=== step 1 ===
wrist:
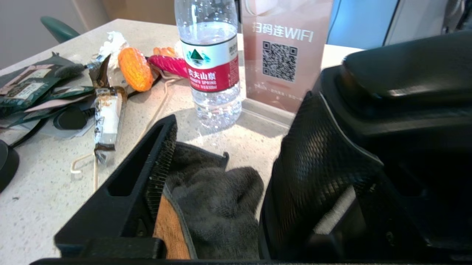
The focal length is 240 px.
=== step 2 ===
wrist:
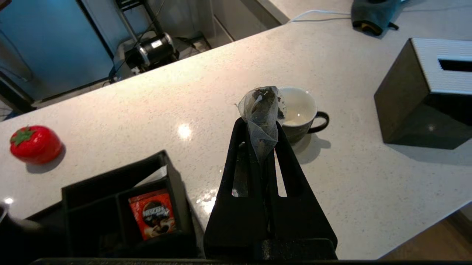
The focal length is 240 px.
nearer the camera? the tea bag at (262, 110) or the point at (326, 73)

tea bag at (262, 110)

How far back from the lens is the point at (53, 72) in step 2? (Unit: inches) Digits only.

58

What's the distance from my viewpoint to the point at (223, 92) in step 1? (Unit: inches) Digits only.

12

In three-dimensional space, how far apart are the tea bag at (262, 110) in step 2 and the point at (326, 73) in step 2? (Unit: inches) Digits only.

21

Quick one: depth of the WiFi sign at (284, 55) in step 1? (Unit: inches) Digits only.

11

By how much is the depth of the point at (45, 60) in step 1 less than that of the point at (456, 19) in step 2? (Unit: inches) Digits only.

8

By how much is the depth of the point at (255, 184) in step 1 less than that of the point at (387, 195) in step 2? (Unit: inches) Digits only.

8

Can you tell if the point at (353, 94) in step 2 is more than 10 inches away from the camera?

yes

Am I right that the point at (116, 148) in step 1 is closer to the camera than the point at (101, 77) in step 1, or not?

yes

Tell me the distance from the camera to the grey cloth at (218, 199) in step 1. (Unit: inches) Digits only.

8

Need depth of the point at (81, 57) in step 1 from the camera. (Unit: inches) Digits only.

22

